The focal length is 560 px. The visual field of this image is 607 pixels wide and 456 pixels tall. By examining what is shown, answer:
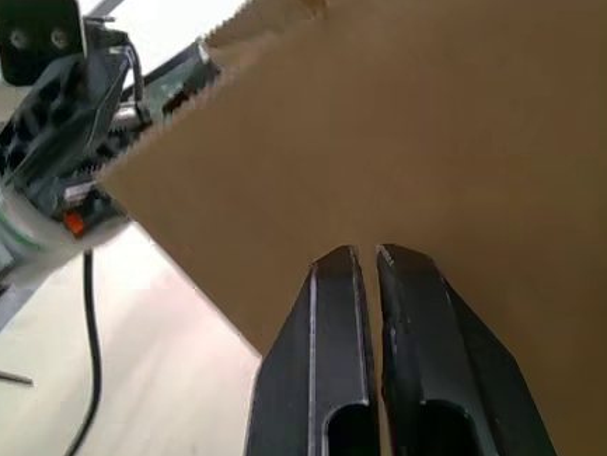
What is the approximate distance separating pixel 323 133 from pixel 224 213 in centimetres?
2.9

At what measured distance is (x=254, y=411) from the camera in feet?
0.216

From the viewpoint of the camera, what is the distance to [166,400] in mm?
315

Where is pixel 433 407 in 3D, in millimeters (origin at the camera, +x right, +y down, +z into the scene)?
(15, 21, 64)

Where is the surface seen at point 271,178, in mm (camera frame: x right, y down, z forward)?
(-6, -9, 105)

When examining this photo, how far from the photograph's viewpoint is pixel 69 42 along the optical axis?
227mm

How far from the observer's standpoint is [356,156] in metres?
0.097

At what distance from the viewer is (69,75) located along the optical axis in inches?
7.96

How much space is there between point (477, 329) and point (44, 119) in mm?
180

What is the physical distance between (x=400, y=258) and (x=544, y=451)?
0.032m

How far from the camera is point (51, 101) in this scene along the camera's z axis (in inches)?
7.90

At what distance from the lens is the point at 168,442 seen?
0.288 meters

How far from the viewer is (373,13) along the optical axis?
0.089m

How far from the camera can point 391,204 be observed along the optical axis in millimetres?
97

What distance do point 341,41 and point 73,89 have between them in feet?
0.470

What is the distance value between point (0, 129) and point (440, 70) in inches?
7.46

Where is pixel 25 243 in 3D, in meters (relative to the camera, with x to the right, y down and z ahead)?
(-0.124, 0.007, 0.251)
